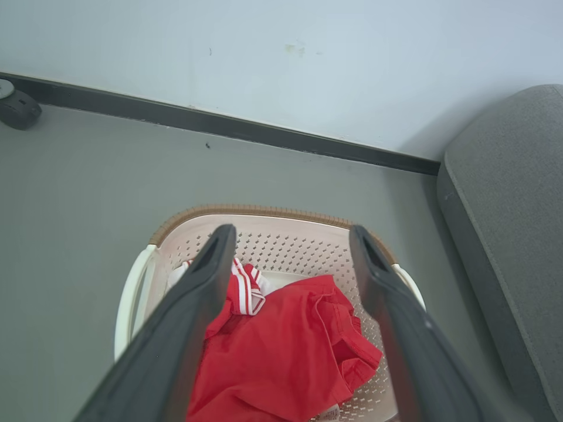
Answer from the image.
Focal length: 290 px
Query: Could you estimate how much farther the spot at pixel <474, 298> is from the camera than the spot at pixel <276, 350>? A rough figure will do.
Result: 222 mm
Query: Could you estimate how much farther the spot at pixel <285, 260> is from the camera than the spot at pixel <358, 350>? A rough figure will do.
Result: 114 mm
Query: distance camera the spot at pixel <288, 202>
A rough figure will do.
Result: 533 mm
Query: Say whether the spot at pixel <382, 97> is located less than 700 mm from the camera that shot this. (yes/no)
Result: yes
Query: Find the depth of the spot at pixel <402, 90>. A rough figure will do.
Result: 511 mm
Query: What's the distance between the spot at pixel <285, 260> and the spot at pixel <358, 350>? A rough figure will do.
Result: 161 mm
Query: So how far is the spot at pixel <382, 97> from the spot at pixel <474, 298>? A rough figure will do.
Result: 433 mm
